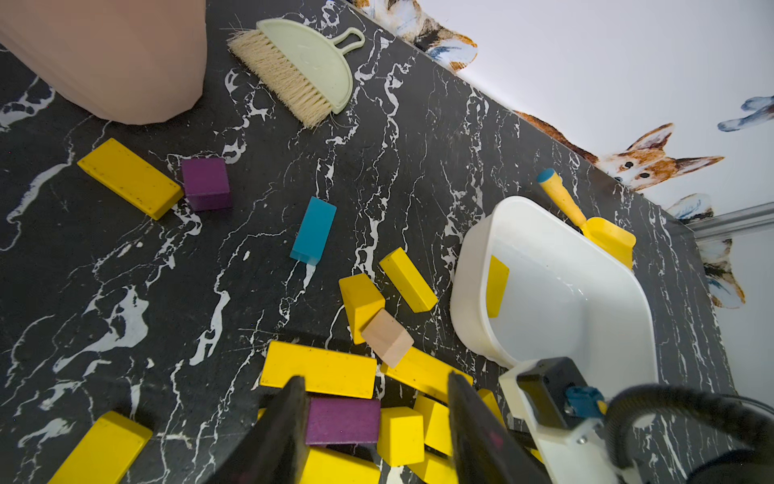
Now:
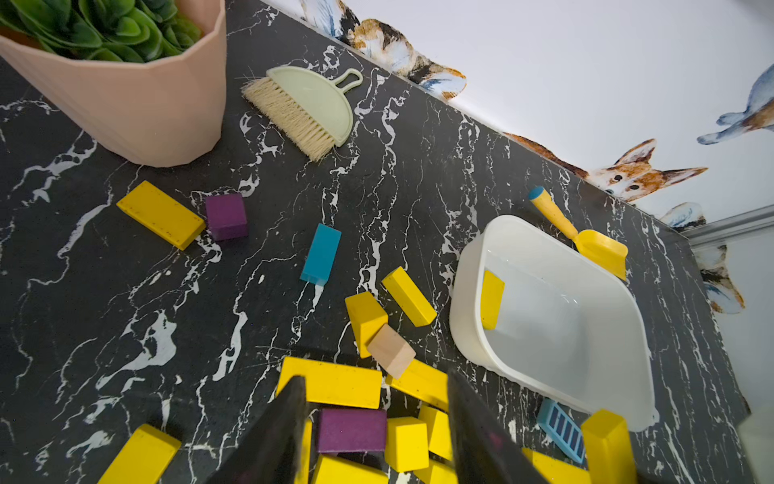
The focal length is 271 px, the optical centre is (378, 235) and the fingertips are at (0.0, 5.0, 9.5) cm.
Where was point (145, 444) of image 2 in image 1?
[110, 434]
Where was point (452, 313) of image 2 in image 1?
[454, 300]
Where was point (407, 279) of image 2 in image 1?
[407, 261]
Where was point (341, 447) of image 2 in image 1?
[331, 439]
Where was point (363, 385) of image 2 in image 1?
[356, 374]
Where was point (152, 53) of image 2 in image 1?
out of view
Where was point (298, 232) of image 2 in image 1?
[289, 206]
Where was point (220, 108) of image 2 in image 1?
[201, 62]
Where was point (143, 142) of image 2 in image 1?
[111, 95]
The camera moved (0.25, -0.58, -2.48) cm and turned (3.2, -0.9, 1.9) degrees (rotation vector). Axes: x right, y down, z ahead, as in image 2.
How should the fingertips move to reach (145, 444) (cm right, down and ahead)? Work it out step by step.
Same point in image 1: (110, 434)
Lens distortion: small
Corrected for the turn = (110, 434) rotated by (-3.2, 0.9, -1.9) degrees = (114, 464)
Shift in x = 114 − 145 = -31 px
Pixels from centre = 114 − 378 = -264 px
Depth = (focal length × move right − pixels from centre × move ahead) ÷ shift = (271 × 0.25 − (-264) × (-2.48)) ÷ (-31) = (67.75 − 654.72) ÷ (-31) = -586.97 ÷ (-31) = 18.9 cm
Right of the camera ≈ -16.3 cm
Down from the camera ≈ 13.7 cm
Offset = (right, down, depth) − fingertips = (-16.3, 13.7, 18.9) − (0.0, 5.0, 9.5) = (-16.3, 8.7, 9.4) cm
Between the fingers? no
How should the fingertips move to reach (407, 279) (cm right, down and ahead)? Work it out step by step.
Same point in image 1: (407, 261)
Lens distortion: small
Corrected for the turn = (407, 261) rotated by (-3.2, 0.9, -1.9) degrees = (413, 275)
Shift in x = 413 − 407 = 6 px, too small to triangulate
Depth by eye ≈ 27.7 cm
Right of the camera ≈ 3.0 cm
Down from the camera ≈ 4.2 cm
Offset = (right, down, depth) − fingertips = (3.0, 4.2, 27.7) − (0.0, 5.0, 9.5) = (3.0, -0.8, 18.2) cm
Between the fingers? no
